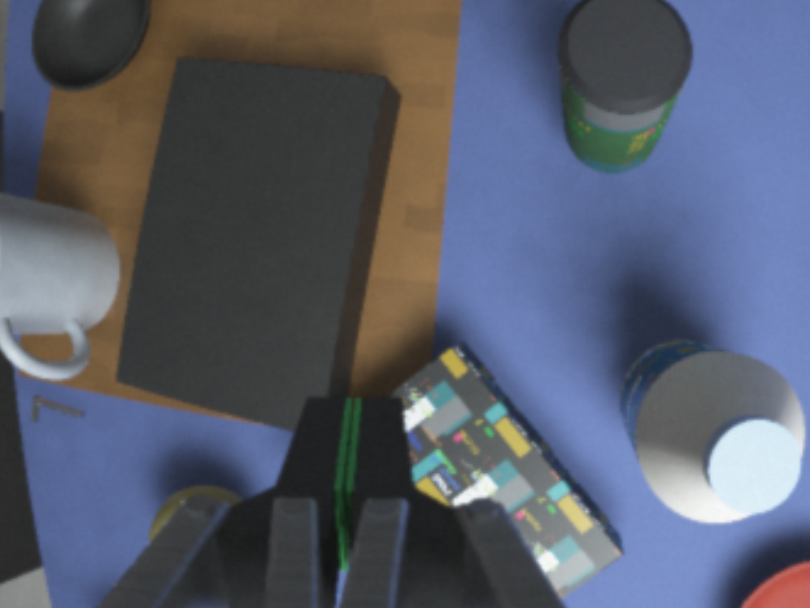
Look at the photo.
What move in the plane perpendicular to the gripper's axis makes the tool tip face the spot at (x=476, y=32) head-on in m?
Depth aside, aligning with the spot at (x=476, y=32) needs a move of 0.05 m to the right and 0.08 m up.
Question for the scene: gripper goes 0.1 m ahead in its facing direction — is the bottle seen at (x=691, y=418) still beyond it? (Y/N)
N
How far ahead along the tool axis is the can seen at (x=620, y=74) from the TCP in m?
The forward offset of the can seen at (x=620, y=74) from the gripper's fingertips along the gripper's pointing direction is 0.14 m.
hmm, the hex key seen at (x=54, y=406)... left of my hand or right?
For alignment with the hex key seen at (x=54, y=406), the direction of travel is left.
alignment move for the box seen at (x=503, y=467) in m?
The gripper is lined up with the box seen at (x=503, y=467) once it moves 0.06 m to the right and 0.13 m down.
